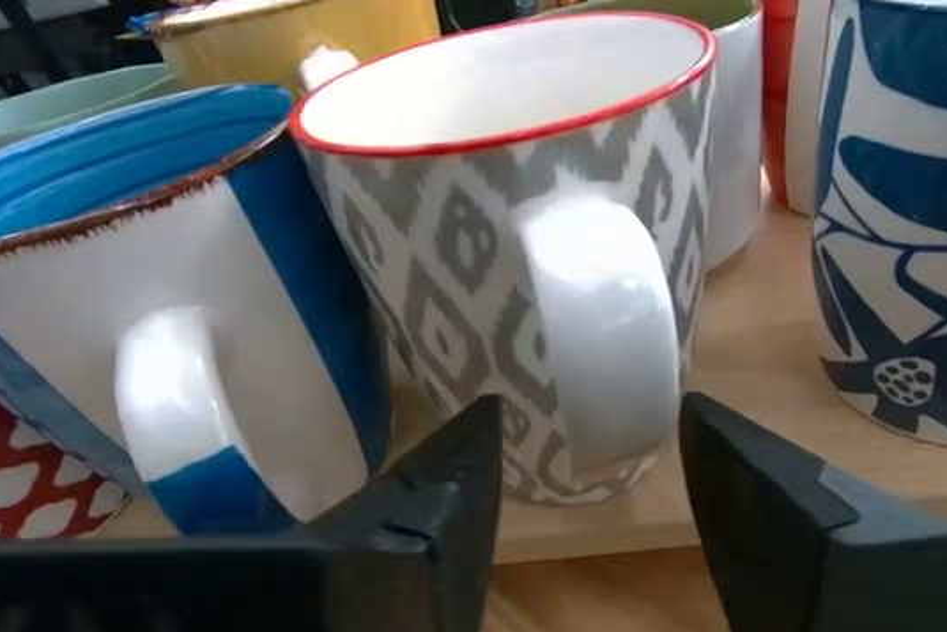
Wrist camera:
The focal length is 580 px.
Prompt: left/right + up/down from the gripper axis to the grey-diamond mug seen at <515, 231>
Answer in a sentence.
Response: In the wrist camera view, aligning the jaws with the grey-diamond mug seen at <515, 231> takes a move of 15 millimetres left and 37 millimetres up.

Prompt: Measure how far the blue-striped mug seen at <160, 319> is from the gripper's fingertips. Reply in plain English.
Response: Straight-line range from the fingertips to the blue-striped mug seen at <160, 319>: 80 millimetres.

